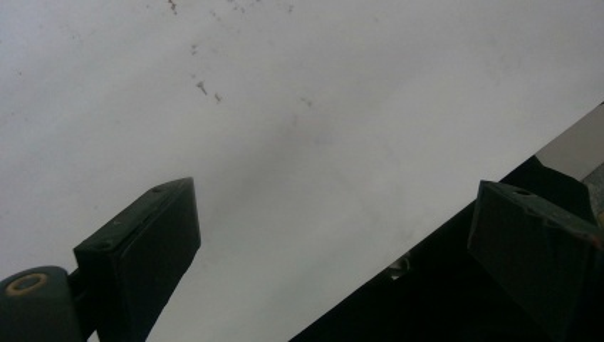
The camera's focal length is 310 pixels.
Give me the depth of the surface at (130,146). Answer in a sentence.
The distance from the camera to the surface at (130,146) is 17.2 cm.
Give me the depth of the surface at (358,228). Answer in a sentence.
The distance from the camera to the surface at (358,228) is 20.5 cm.
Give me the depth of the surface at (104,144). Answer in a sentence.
The distance from the camera to the surface at (104,144) is 17.0 cm.
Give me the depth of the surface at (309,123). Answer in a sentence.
The distance from the camera to the surface at (309,123) is 18.8 cm.
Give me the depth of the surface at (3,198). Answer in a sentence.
The distance from the camera to the surface at (3,198) is 16.5 cm.
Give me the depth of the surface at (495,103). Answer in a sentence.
The distance from the camera to the surface at (495,103) is 20.8 cm.
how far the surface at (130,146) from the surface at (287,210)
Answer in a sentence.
The estimated distance from the surface at (287,210) to the surface at (130,146) is 9.7 cm.
